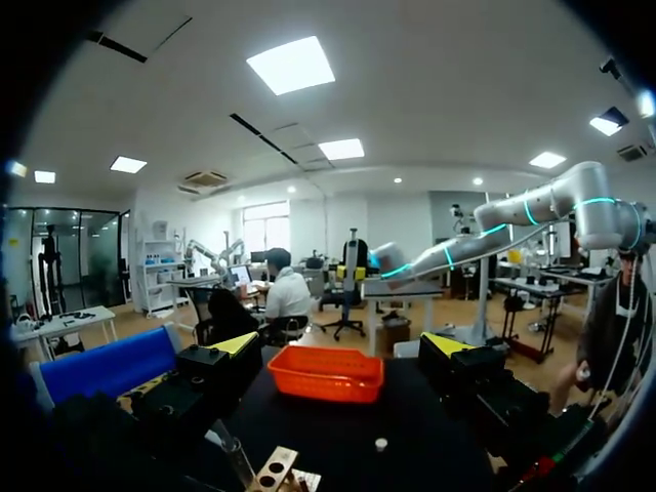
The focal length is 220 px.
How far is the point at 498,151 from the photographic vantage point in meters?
2.482

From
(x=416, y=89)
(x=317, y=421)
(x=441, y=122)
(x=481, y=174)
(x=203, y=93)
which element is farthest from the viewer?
(x=481, y=174)

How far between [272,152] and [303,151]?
18.97 inches

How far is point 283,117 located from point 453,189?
14.429 feet

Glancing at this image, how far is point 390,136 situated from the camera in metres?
2.610

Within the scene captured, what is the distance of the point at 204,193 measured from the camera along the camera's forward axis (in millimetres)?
4272

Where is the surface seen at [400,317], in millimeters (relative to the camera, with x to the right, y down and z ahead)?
(743, 729, 2476)

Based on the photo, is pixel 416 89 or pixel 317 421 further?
pixel 416 89

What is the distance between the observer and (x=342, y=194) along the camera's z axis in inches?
208.24

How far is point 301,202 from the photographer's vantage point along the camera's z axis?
5454 millimetres

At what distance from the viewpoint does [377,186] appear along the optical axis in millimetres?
4721

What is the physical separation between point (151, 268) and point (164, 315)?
0.976m

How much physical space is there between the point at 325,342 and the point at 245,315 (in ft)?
5.061

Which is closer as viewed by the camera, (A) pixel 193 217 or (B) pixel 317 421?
(B) pixel 317 421

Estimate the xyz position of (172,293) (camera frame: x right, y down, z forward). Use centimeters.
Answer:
(-257.6, 57.7, 263.7)

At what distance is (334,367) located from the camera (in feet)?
1.958

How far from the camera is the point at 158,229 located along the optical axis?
10.866 feet

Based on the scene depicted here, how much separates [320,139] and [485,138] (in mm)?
2383

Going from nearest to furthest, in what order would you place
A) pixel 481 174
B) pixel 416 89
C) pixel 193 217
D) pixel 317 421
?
pixel 317 421 → pixel 416 89 → pixel 481 174 → pixel 193 217

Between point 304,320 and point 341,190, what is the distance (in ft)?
12.614

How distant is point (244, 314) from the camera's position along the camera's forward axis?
121.5cm

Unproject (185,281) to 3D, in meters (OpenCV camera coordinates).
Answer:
(-2.244, 0.363, 2.604)

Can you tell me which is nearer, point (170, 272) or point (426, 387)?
point (426, 387)
